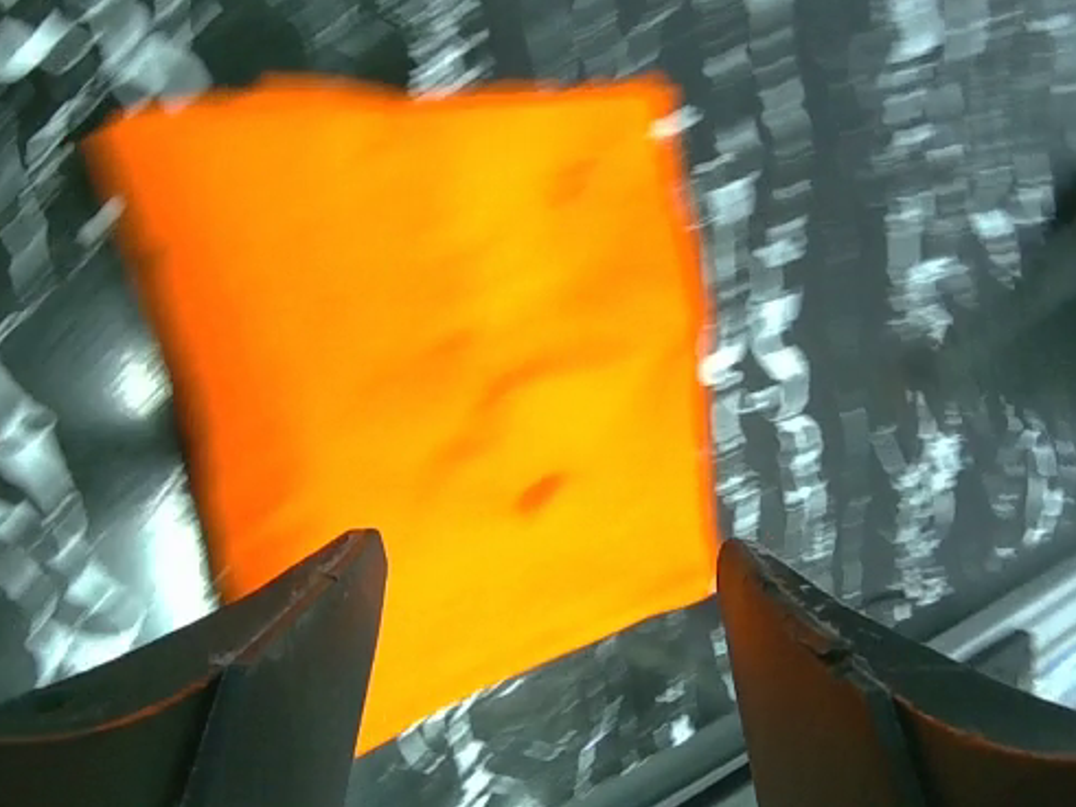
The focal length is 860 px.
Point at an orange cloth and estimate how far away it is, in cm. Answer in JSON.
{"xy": [430, 314], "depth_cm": 27.9}
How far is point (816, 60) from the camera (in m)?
0.43
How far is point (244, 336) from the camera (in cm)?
25.3
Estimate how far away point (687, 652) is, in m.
0.41
